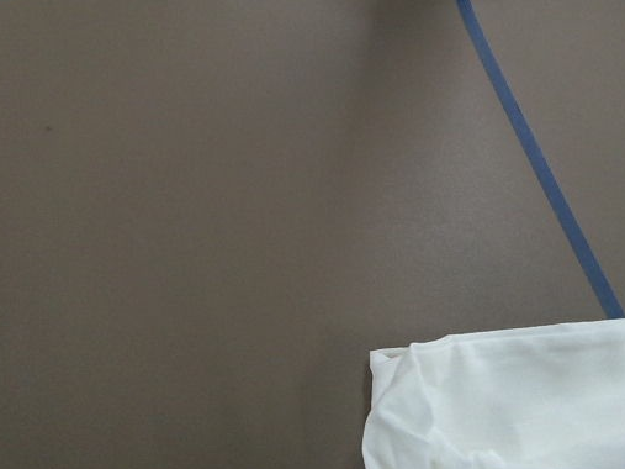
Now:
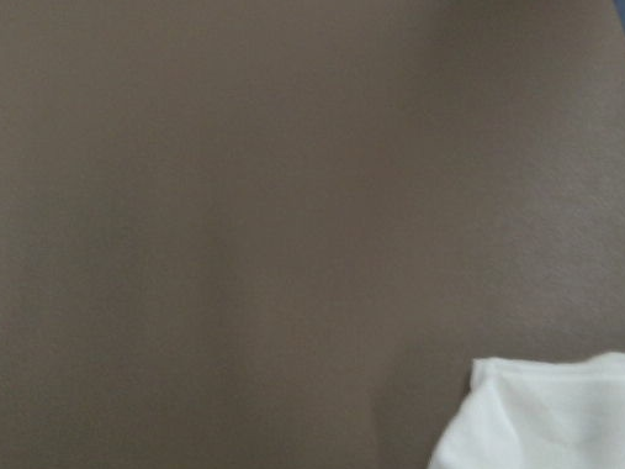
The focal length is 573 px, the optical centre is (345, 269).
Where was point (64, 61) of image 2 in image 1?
[112, 104]
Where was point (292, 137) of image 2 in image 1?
[294, 144]
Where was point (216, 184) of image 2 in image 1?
[250, 180]
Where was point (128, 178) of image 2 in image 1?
[188, 182]
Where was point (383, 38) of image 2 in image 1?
[340, 74]
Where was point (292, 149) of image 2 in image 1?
[296, 152]
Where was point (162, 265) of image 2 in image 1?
[228, 235]
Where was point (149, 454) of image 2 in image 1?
[253, 347]
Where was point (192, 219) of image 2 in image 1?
[241, 203]
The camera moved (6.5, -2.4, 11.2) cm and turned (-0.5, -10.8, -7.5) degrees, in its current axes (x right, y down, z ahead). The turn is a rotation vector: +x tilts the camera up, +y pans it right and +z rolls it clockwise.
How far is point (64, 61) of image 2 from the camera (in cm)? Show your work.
Same point in image 1: (112, 104)
Lens distortion: small
Corrected for the turn = (112, 104) rotated by (0.5, 10.8, 7.5) degrees = (252, 87)
Parallax in x = 252 - 64 = 188 px
Pixels from centre = 252 - 345 = -93 px
Depth = (focal length * move right - pixels from centre * move ahead) / parallax = (573 * 6.5 - (-93) * 11.2) / 188 = (3724.5 - (-1041.6)) / 188 = 4766.1 / 188 = 25.4 cm
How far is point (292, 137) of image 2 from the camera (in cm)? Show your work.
Same point in image 1: (294, 144)
Lens distortion: small
Corrected for the turn = (294, 144) rotated by (0.5, 10.8, 7.5) degrees = (419, 140)
Parallax in x = 419 - 292 = 127 px
Pixels from centre = 419 - 345 = 74 px
Depth = (focal length * move right - pixels from centre * move ahead) / parallax = (573 * 6.5 - 74 * 11.2) / 127 = (3724.5 - 828.8) / 127 = 2895.7 / 127 = 22.8 cm
